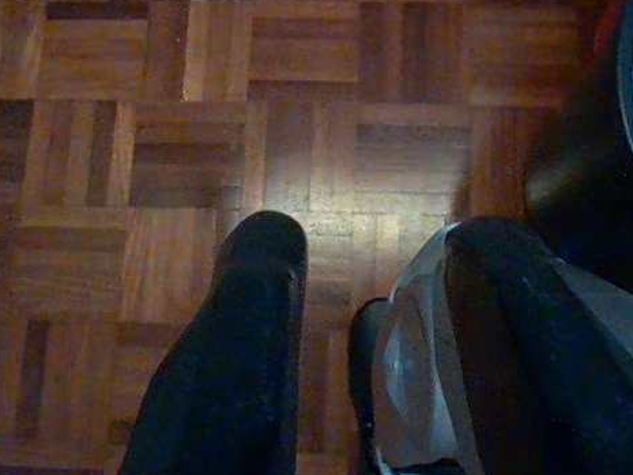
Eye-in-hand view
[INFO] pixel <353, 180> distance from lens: 0.583 meters
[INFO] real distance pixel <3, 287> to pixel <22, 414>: 0.131 meters
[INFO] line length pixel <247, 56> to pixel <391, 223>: 0.239 meters
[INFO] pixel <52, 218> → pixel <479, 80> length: 0.478 meters
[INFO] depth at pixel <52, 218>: 0.595 meters
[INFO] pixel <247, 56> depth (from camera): 0.593 meters
